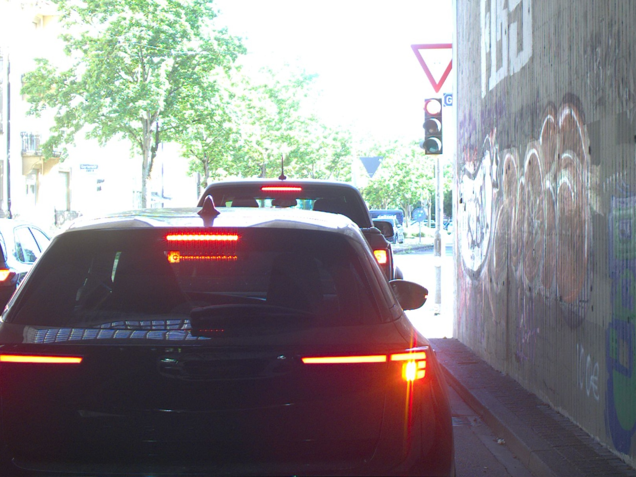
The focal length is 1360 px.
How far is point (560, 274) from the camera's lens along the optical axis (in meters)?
10.0

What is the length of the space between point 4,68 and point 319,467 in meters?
57.0

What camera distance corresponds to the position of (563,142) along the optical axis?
987 cm

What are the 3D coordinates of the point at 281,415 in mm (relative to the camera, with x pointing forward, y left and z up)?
(4457, 121, -574)

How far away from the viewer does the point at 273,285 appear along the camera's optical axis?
15.4ft

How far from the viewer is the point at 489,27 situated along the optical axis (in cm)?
1377

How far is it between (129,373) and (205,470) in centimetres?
39

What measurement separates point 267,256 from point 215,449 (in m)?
0.72

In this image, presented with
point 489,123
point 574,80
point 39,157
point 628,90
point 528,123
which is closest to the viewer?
point 628,90

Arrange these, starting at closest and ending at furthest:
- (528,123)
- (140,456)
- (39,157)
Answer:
(140,456), (528,123), (39,157)

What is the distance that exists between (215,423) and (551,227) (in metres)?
6.46

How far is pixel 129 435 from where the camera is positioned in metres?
4.33

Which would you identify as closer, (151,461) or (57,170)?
(151,461)

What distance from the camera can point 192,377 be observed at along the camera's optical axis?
436cm

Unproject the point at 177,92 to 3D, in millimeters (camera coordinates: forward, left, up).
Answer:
(54106, 5577, 5747)

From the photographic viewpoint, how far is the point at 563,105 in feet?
32.5

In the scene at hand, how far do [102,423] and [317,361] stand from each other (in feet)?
2.38

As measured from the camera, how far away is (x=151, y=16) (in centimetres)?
5322

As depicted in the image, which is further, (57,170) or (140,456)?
(57,170)

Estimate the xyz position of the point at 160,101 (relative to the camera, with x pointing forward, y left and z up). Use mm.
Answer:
(53491, 6167, 5333)

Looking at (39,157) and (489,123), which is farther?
(39,157)

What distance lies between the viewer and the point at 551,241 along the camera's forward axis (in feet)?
33.8

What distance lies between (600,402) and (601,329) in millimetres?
457
